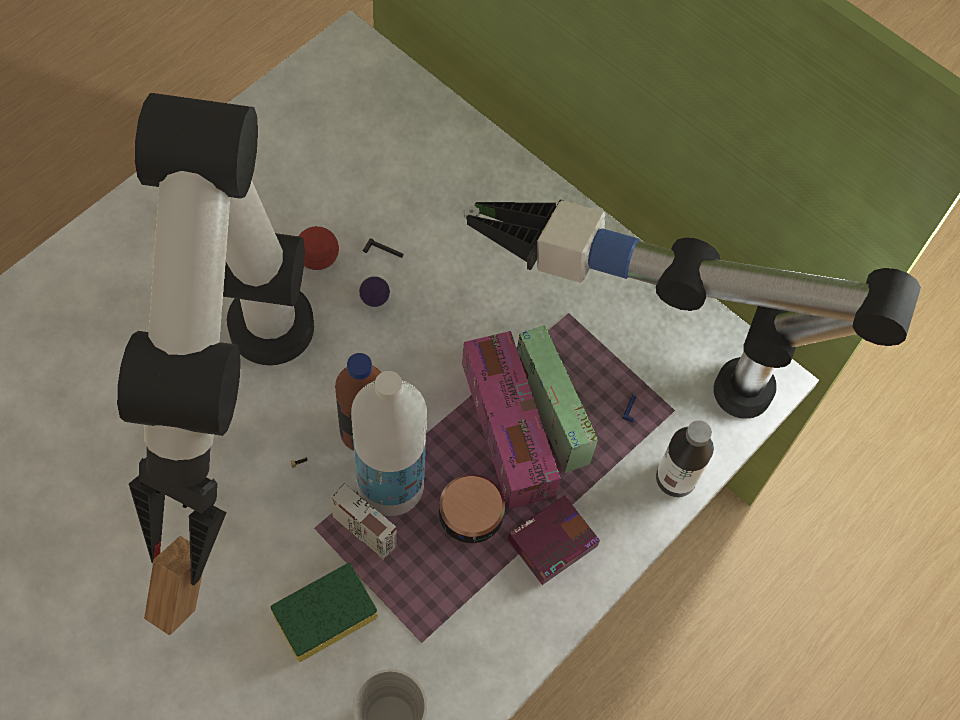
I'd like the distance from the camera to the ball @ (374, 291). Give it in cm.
184 centimeters

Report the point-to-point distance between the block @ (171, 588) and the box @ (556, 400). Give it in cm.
56 centimeters

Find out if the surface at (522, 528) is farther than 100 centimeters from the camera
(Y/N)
Y

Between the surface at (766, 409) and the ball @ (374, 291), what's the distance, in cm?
56 centimeters

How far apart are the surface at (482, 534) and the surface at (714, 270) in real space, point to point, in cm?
44 centimeters

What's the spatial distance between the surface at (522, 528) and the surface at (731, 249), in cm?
52 centimeters

